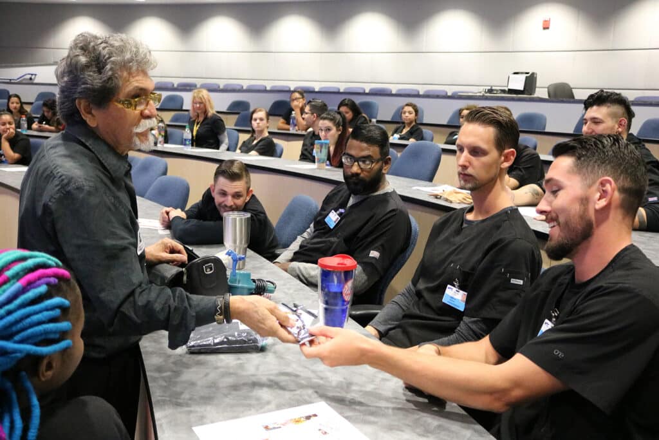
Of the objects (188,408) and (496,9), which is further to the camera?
(496,9)

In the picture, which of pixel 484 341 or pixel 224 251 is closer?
pixel 484 341

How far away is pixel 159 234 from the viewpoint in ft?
8.52

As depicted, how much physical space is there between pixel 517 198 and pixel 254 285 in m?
2.15

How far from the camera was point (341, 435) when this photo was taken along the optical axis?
1.08 metres

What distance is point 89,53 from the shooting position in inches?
52.5

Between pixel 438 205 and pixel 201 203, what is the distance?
4.34 feet

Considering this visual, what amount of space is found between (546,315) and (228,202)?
1.66 metres

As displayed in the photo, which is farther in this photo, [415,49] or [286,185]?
[415,49]

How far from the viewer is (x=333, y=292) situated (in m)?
1.48

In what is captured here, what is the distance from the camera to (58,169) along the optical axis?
4.14 feet

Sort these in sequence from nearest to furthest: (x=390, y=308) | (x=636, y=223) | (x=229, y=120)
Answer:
(x=390, y=308) < (x=636, y=223) < (x=229, y=120)

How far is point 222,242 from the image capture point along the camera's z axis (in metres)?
2.54

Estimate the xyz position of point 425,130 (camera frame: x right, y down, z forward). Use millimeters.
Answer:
(1373, -1277, 7828)

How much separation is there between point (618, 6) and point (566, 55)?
1.18 meters

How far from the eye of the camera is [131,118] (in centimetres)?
141

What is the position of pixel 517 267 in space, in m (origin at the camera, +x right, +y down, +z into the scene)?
(0.57, 0.14, 1.67)

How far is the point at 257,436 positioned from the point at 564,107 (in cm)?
787

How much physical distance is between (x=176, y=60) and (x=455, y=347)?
1469 cm

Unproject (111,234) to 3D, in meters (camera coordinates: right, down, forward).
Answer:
(-0.49, 0.03, 1.24)

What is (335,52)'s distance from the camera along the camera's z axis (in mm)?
13398

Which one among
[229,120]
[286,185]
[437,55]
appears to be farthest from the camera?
[437,55]

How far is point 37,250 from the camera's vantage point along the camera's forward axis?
1.30 metres
